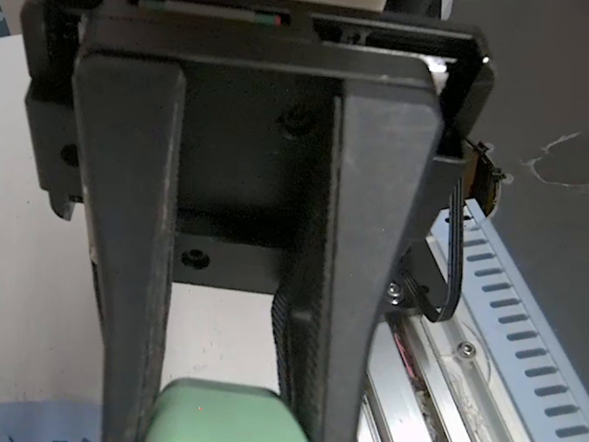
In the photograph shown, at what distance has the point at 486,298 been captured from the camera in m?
0.376

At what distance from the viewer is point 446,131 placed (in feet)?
0.467

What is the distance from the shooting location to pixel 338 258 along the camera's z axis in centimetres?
10.3

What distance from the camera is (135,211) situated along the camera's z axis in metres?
0.099

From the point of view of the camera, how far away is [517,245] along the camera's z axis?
40.2 centimetres

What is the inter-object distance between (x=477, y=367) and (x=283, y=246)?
0.772 feet

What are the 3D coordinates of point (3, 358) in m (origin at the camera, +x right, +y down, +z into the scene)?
(-0.177, 0.078, 0.328)

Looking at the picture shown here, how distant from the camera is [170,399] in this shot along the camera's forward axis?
0.091 metres

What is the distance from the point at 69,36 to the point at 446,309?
0.891 ft

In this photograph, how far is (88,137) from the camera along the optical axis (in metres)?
0.103

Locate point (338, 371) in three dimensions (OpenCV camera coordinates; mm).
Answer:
(7, 23, 97)

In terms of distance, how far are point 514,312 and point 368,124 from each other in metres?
0.290

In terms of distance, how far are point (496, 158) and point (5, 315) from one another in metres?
0.354

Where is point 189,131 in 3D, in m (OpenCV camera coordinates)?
(-0.023, -0.017, 0.125)

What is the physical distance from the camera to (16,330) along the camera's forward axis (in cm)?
34.1

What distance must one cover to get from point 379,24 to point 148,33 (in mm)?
49

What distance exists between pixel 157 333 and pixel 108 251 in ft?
0.051

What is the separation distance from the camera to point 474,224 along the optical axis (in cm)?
41.4
